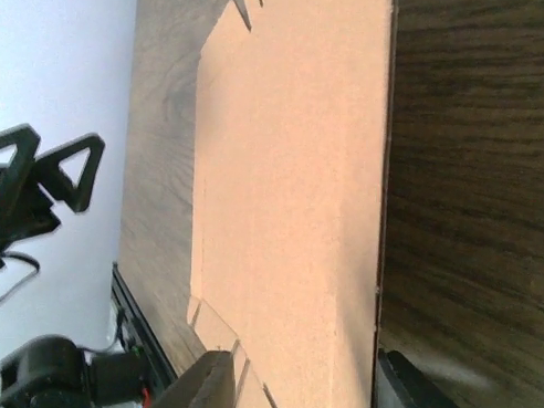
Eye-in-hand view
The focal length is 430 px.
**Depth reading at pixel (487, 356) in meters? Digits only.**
0.148

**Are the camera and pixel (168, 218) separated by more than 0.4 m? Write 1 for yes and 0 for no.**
1

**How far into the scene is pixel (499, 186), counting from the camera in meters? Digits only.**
0.147

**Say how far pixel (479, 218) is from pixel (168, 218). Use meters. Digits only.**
0.397

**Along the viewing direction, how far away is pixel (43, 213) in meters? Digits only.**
0.408

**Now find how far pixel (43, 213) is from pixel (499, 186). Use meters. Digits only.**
0.390

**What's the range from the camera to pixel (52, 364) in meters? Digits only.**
0.469

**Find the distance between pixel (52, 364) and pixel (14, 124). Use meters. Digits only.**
0.408

